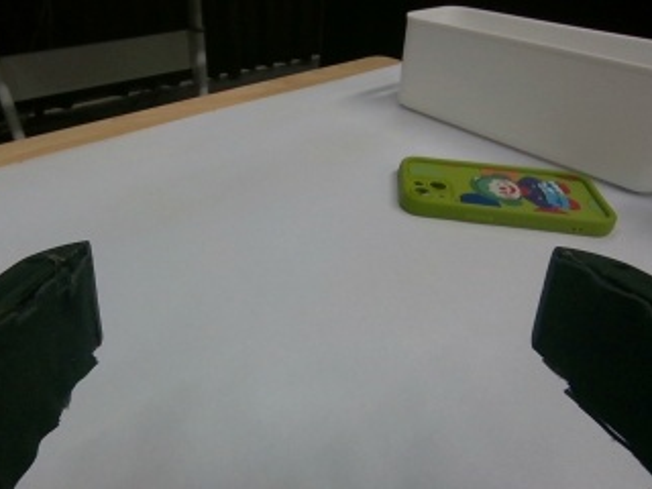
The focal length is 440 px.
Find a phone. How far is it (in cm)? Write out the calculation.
Location: (451, 188)
Endpoints: (401, 183), (611, 207)
Apparent size = sqrt((611 - 401)^2 + (207 - 183)^2) = 211 px
Physical size ≈ 15.0 cm
Distance = focal length * physical size / apparent size = 440 * 15.0 / 211 = 31.3 cm
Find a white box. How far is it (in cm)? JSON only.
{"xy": [581, 96], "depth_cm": 35.6}
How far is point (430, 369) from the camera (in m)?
0.22
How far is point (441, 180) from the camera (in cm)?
35.0
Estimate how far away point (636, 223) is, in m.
0.33
